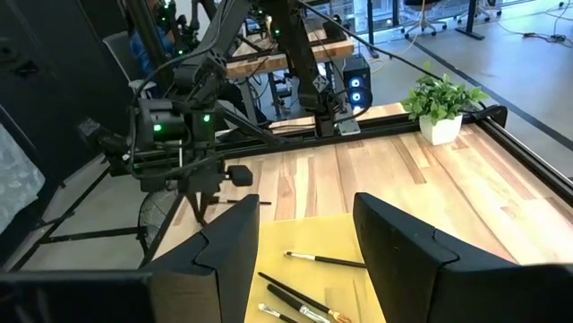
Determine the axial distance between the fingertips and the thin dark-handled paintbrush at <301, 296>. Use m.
About 0.229 m along the axis.
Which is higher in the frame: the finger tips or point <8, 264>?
The finger tips are higher in the frame.
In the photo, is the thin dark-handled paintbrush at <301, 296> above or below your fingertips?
The thin dark-handled paintbrush at <301, 296> appears below the fingertips in the photo.
